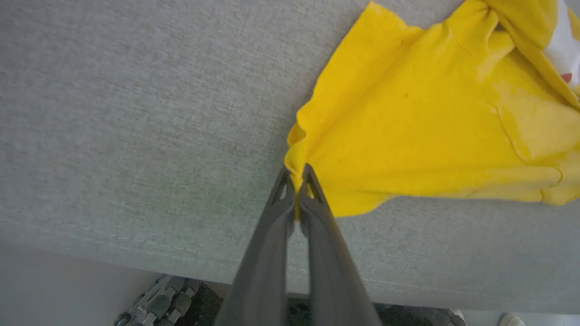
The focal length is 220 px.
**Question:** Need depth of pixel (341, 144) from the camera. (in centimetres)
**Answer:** 12.2 centimetres

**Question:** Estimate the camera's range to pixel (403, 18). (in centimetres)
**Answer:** 13.5 centimetres

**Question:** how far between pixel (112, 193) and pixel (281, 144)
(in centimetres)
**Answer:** 8.6 centimetres

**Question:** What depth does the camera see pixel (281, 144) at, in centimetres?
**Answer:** 12.1 centimetres

